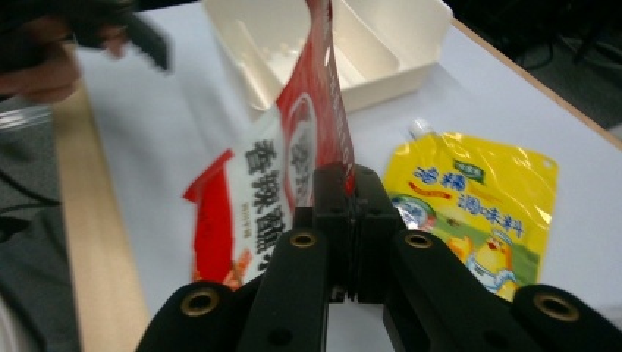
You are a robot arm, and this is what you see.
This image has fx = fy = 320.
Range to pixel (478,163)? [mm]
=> 317 mm
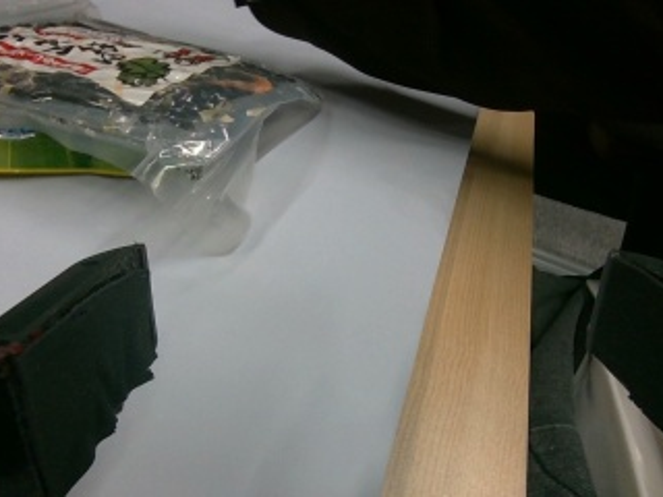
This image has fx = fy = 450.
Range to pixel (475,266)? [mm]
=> 258 mm
